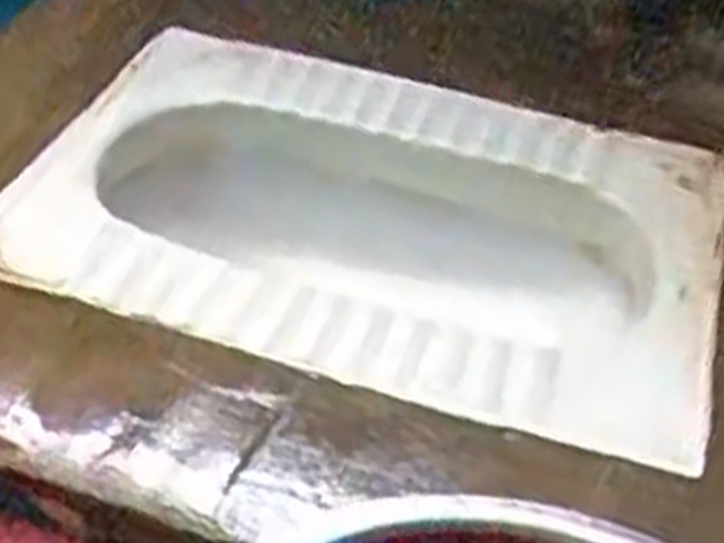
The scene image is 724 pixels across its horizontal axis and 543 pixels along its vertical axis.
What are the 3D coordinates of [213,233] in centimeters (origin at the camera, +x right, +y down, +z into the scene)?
(-12.4, -3.1, 110.7)

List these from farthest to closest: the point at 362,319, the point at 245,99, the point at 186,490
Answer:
the point at 245,99, the point at 362,319, the point at 186,490

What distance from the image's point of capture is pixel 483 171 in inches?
39.44

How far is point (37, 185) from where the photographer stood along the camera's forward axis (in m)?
0.919

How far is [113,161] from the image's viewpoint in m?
1.120

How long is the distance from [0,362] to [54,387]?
0.132 ft

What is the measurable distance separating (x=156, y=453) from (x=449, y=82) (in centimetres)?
46.8

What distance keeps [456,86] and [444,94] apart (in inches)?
0.61

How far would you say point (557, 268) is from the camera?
3.256 feet

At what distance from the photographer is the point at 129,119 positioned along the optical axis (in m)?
1.108

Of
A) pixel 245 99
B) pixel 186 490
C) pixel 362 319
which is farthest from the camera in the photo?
pixel 245 99

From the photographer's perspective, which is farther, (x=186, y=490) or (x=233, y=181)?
(x=233, y=181)

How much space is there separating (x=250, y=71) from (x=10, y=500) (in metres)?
0.478

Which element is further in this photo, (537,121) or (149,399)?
(537,121)

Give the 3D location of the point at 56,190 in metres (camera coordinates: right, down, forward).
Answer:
(-0.214, -0.057, 0.922)

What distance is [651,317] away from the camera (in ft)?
3.113

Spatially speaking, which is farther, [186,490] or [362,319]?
[362,319]

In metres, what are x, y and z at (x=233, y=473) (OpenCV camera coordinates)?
(-0.073, 0.115, 0.768)

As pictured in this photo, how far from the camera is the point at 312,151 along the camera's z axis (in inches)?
42.43

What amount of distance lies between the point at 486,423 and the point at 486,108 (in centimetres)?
37.0

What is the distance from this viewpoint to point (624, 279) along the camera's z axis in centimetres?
96.5

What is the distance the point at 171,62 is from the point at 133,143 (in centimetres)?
7.5

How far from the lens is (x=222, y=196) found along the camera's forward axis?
43.44 inches
